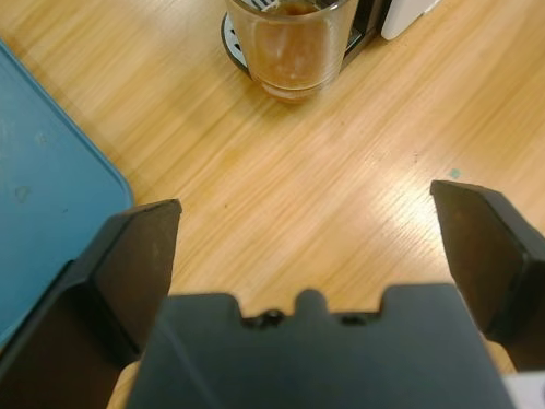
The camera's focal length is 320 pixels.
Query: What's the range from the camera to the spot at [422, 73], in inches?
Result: That's 9.8 in.
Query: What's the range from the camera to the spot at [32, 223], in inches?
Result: That's 9.7 in.
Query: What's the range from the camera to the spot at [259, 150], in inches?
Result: That's 9.7 in.
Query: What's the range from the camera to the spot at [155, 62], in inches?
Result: That's 10.4 in.
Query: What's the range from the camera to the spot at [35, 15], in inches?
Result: That's 10.9 in.
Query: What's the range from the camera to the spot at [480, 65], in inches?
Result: That's 9.7 in.
